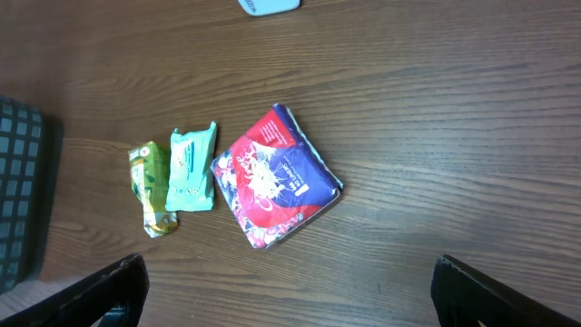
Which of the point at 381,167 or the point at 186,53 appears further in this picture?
the point at 186,53

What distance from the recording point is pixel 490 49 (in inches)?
12.67

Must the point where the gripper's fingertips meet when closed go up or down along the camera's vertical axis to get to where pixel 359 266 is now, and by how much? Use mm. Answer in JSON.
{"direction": "down", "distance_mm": 88}

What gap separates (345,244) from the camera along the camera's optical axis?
355 mm

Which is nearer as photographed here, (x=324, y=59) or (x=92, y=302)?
(x=92, y=302)

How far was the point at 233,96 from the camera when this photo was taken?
448 millimetres

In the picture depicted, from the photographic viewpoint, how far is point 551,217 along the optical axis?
28.3cm

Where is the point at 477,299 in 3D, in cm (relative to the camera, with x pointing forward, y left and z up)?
(7.2, -4.7, -3.4)

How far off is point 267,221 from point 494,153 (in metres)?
0.26

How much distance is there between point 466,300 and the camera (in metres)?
0.08

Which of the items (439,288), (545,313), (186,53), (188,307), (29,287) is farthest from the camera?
(29,287)

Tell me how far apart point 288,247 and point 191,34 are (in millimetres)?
387

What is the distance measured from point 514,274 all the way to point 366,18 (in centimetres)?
33.6

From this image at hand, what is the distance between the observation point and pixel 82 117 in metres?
0.59

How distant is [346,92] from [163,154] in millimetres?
295

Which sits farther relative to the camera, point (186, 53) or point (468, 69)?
point (186, 53)

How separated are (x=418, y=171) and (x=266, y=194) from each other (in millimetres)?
176

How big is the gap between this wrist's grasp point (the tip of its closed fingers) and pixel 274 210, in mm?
244

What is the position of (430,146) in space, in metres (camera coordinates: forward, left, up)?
(0.332, -0.162, 0.018)

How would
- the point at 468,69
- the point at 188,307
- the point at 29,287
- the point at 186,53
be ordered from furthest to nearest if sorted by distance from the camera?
the point at 29,287, the point at 186,53, the point at 188,307, the point at 468,69

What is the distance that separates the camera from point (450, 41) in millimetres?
339

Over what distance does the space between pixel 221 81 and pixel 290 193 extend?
0.765 ft

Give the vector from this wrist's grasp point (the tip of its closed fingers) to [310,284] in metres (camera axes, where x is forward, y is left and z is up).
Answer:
(0.271, -0.028, -0.118)

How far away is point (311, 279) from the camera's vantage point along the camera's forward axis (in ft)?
1.20

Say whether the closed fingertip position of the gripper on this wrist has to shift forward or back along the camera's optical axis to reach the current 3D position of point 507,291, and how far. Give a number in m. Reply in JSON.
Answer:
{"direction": "back", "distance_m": 0.027}

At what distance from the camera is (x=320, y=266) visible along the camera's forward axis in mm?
364

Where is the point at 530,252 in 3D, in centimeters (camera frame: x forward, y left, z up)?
(28.6, -23.9, -8.8)
